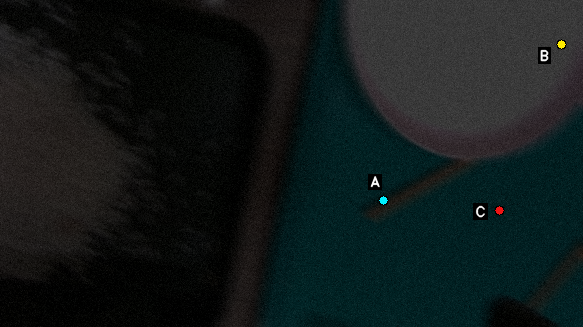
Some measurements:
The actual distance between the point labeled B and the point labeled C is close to 13 cm.
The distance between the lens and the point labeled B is 27 cm.
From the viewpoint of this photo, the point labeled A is 29 cm away.
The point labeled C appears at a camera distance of 31 cm.
